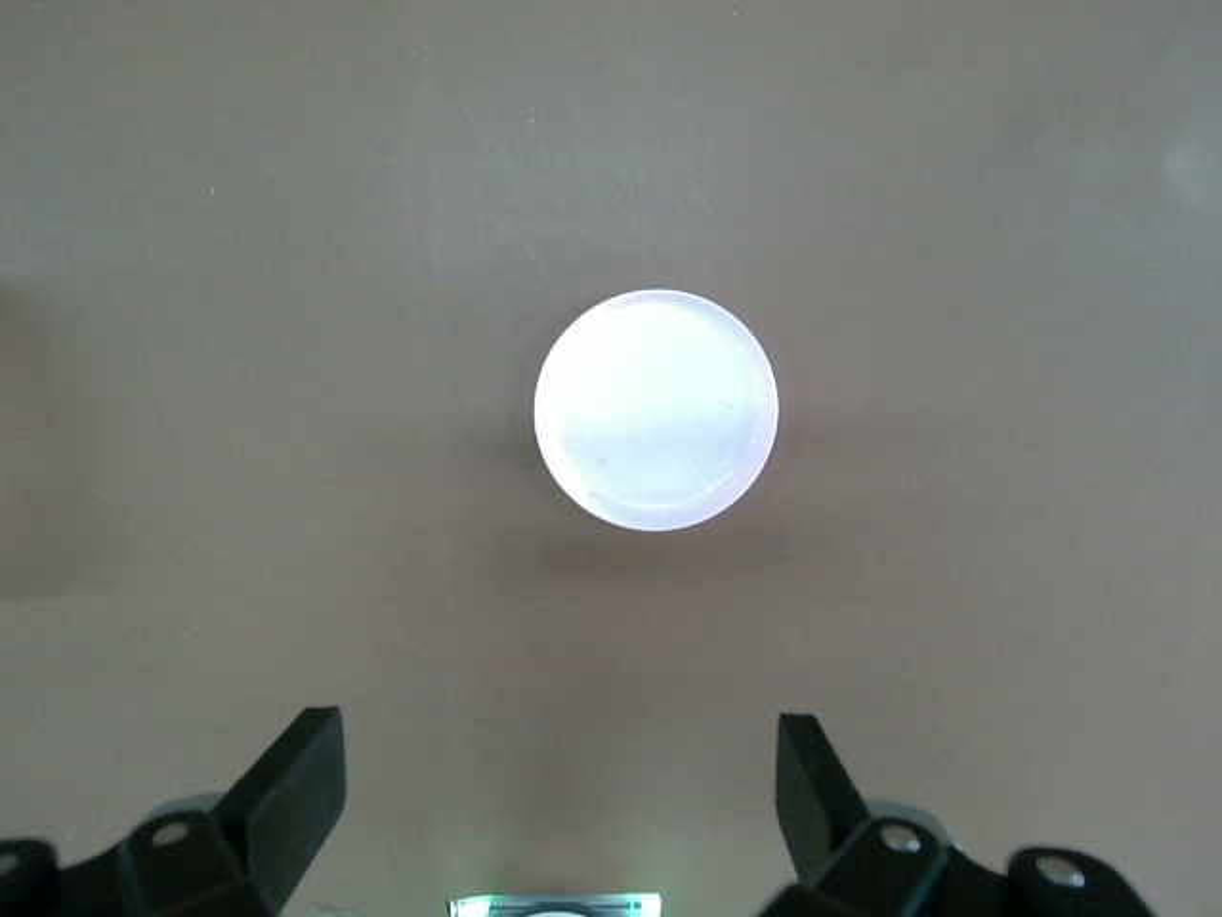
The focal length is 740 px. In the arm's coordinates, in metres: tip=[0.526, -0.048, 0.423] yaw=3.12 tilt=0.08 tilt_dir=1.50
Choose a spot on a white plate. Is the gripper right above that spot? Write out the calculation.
White plate: pixel (657, 409)
Where the gripper would land: (598, 433)
Error right in the picture: about 0.047 m
Error up in the picture: about 0.018 m
Picture right, in the arm's axes = (cos(yaw), sin(yaw)) = (cos(3.12), sin(3.12)) = (-1.000, 0.022)
Picture up, in the arm's axes = (-sin(yaw), cos(yaw)) = (-0.022, -1.000)
Move = error right * picture right + error up * picture up = 0.047 * (-1.000, 0.022) + 0.018 * (-0.022, -1.000) = (-0.047, -0.017) m
New position = tip + move = (0.526, -0.048) + (-0.047, -0.017) = (0.479, -0.065) m
Distance to move = sqrt((-0.047)^2 + (-0.017)^2) = 0.050 m
Lined up (within 0.02 m)? 0.050 >= 0.02, so no
